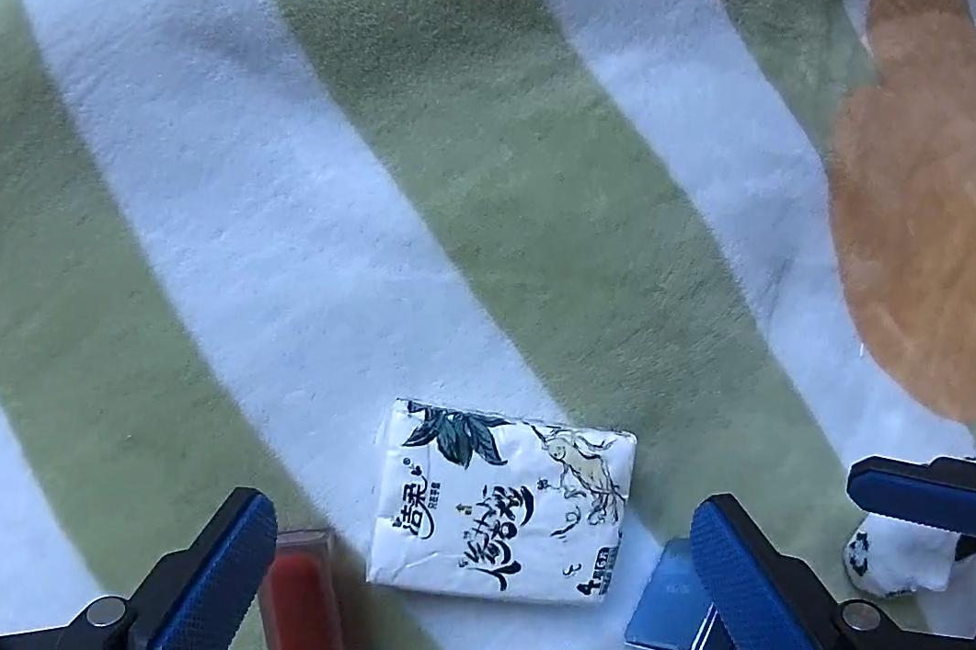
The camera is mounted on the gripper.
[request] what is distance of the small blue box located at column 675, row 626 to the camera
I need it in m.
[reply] 0.134 m
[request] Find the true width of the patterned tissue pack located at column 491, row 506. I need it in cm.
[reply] 6.3 cm
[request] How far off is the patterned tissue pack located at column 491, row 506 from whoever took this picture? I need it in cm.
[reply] 13.7 cm
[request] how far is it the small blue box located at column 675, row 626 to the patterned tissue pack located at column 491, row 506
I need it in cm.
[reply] 6.1 cm
